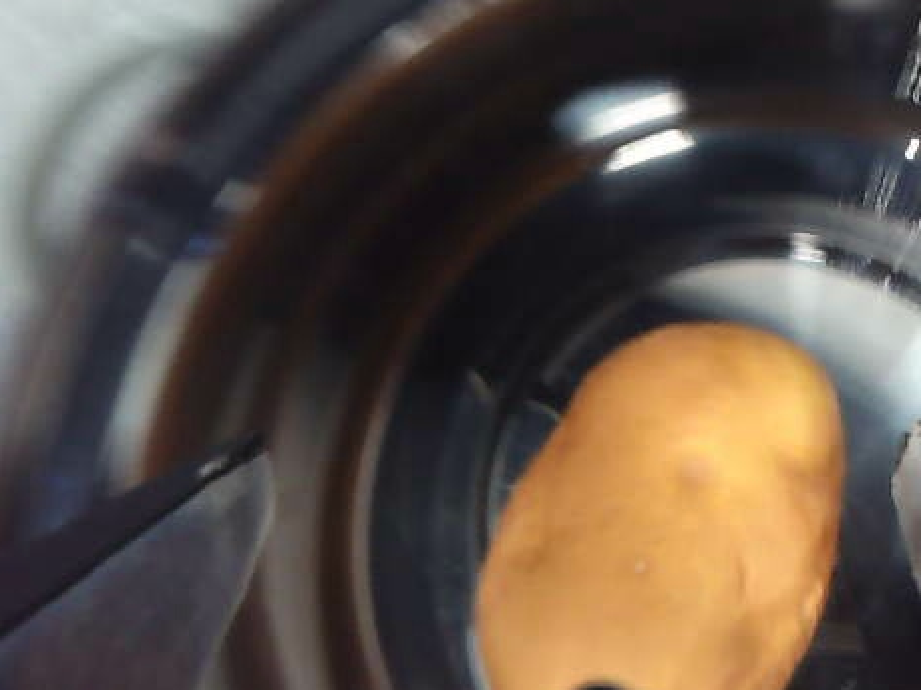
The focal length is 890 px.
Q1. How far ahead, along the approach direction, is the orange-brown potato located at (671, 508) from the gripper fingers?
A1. 8 mm ahead.

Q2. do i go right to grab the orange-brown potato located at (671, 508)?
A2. Yes.

